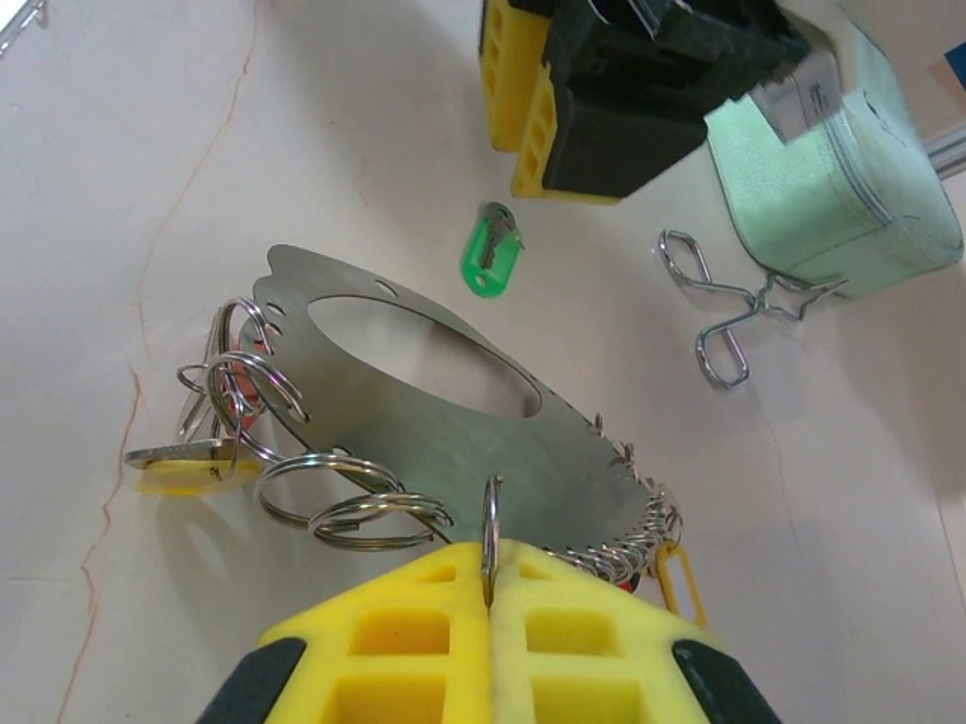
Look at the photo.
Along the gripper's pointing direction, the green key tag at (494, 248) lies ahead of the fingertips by 19cm.
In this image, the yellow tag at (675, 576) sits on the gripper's right.
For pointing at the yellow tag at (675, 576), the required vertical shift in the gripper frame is down.
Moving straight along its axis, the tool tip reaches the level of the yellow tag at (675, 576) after 13cm.
